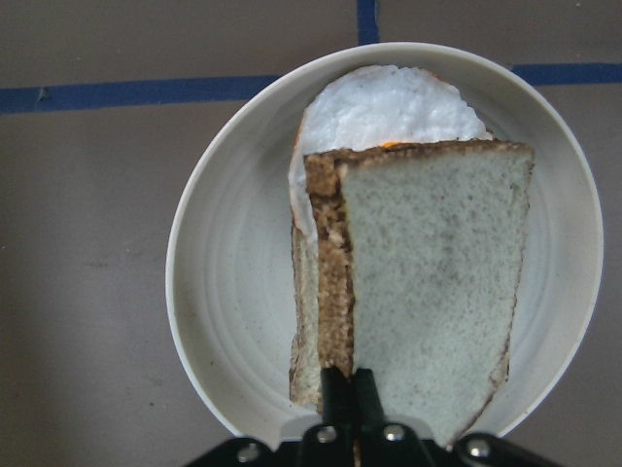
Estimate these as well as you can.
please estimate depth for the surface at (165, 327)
21.5 cm.
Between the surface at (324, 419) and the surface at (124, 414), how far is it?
13.9 cm.
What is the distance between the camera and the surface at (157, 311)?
21.3 cm.
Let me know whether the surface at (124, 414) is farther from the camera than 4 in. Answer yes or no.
Yes.
